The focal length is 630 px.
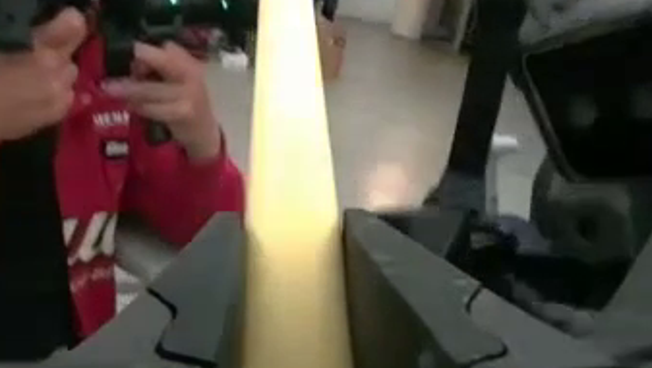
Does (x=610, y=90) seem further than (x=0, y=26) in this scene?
No

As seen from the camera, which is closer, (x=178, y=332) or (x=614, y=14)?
(x=178, y=332)

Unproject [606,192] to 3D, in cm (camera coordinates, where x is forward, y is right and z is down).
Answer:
(19.3, 7.8, 0.2)

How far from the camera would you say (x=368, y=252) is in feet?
0.294

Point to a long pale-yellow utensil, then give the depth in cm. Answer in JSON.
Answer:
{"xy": [295, 68], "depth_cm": 13.2}

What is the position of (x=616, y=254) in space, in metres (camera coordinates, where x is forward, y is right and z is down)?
(0.189, 0.078, 0.019)

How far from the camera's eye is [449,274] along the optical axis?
84mm

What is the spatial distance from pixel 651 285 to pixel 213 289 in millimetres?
113

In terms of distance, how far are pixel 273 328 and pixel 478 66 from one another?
0.552 meters

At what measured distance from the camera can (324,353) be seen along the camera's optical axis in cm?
9.4

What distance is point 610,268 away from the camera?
18.8 cm

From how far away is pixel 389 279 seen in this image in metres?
0.081

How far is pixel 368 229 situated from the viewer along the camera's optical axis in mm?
100

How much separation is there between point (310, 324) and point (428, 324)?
0.028m

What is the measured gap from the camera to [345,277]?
99 mm

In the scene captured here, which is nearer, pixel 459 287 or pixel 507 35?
pixel 459 287

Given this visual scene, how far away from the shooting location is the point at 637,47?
0.573 ft
